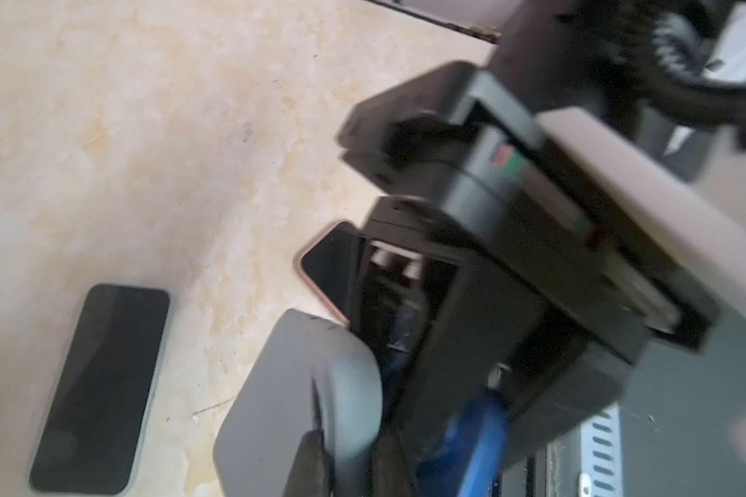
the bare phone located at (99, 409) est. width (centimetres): 7
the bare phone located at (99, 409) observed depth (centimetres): 34
